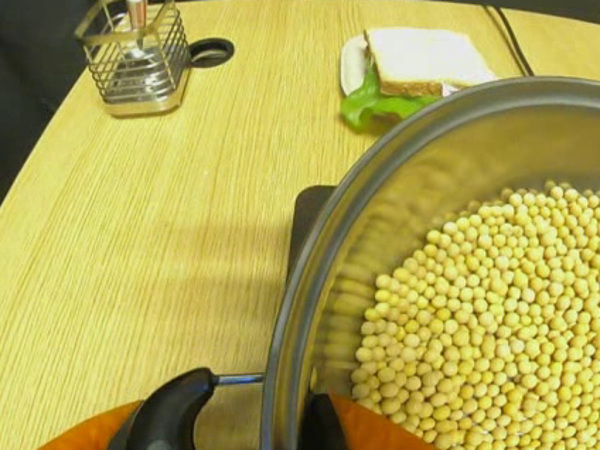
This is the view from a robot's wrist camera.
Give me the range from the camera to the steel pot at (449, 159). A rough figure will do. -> Roughly 19cm from the viewpoint.
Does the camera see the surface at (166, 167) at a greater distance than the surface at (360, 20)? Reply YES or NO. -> NO.
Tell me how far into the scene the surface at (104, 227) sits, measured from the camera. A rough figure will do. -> 31cm, roughly.
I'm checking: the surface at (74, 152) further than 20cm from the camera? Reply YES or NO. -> YES.
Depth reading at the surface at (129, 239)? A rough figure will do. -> Its depth is about 31cm.
